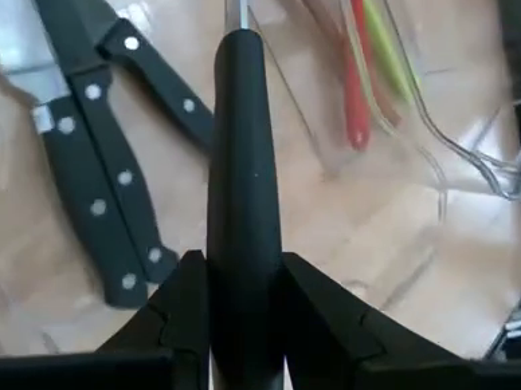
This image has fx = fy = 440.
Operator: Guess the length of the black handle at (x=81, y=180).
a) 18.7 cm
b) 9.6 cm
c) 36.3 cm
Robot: b
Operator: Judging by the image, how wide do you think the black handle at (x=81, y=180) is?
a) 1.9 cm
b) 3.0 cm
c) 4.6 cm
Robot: a
